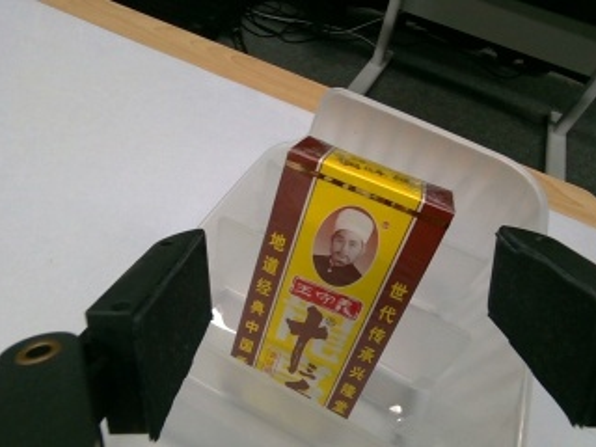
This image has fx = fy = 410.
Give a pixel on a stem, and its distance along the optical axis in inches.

I can't see the stem here.

